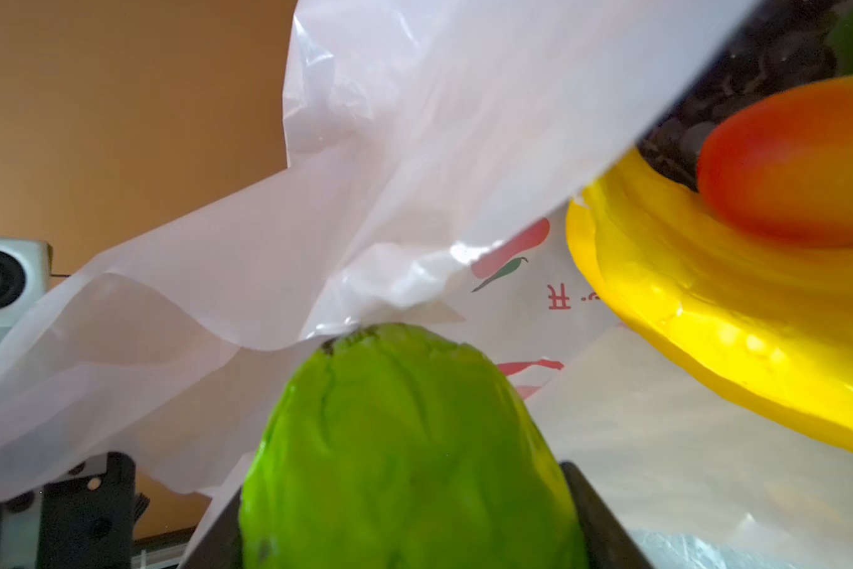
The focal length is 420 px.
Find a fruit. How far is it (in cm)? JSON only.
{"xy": [410, 523], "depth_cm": 6.1}
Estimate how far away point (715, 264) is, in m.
0.15
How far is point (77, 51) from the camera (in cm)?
42.4
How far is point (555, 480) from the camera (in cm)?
7.4
